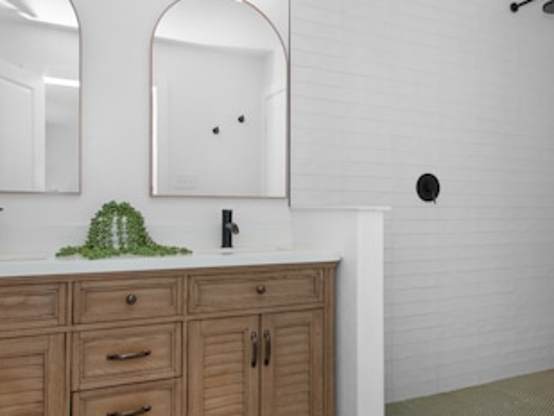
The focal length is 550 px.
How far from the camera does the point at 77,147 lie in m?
2.59

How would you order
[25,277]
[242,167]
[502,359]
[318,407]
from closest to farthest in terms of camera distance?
1. [25,277]
2. [318,407]
3. [242,167]
4. [502,359]

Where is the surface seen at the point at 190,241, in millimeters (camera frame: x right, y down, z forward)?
(-395, 159, 2776)

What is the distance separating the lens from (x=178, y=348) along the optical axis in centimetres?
222

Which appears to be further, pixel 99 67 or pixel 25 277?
pixel 99 67

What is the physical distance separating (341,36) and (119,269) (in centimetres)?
179

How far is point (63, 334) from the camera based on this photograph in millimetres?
2085

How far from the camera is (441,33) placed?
3356 mm

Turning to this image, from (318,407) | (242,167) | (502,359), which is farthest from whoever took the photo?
(502,359)

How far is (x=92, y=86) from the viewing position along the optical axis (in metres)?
2.64

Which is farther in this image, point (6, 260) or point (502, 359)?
point (502, 359)

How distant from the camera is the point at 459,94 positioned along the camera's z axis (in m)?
3.41

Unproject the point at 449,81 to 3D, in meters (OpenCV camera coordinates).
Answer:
(1.10, -0.81, 3.38)

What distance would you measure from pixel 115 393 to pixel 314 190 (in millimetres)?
1407

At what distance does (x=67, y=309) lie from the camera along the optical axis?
209cm

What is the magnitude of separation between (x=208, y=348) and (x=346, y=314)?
24.6 inches

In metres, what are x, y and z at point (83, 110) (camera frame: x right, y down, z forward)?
(-0.83, -0.43, 2.62)

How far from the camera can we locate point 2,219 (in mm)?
2507

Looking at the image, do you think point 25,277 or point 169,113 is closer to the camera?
point 25,277

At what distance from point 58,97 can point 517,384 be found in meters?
3.01

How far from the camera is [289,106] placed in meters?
2.96

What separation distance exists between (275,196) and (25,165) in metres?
1.11

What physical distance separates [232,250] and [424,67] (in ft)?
5.48
